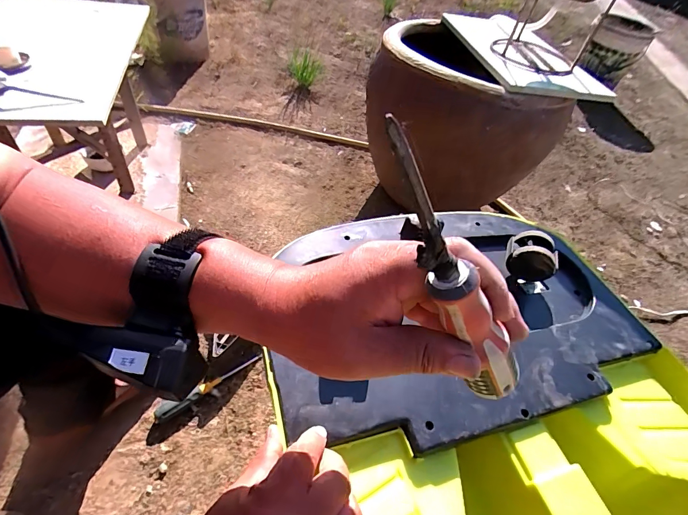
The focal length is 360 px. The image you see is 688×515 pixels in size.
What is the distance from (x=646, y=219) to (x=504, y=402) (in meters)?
1.242

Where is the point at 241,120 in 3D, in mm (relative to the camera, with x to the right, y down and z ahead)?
(-399, -533, 1412)

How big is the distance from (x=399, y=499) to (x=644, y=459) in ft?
0.789

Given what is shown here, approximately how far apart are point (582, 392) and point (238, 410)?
1.952ft

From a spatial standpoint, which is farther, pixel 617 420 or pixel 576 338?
pixel 576 338

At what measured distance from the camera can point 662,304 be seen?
99.4cm

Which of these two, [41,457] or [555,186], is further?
[555,186]

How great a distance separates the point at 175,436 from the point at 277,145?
40.45 inches

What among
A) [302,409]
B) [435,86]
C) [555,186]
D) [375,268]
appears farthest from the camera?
[555,186]

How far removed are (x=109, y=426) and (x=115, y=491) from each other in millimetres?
103

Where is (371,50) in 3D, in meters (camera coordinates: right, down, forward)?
(0.135, -1.030, 1.799)

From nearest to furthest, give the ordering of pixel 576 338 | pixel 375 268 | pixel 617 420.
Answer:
pixel 375 268 → pixel 617 420 → pixel 576 338

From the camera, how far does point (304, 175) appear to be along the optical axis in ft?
4.084

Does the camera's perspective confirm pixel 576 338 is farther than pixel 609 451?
Yes

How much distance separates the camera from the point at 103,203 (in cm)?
24.9

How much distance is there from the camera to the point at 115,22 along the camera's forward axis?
1043mm

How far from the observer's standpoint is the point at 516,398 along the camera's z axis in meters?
0.348

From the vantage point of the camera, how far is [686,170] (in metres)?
1.402

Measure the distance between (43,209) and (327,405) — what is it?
10.12 inches

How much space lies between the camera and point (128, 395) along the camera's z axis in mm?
658

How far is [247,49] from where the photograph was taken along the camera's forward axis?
1.969 m

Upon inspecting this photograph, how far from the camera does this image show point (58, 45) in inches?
41.85

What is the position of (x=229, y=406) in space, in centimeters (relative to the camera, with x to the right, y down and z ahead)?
(-22.6, 29.5, 71.7)
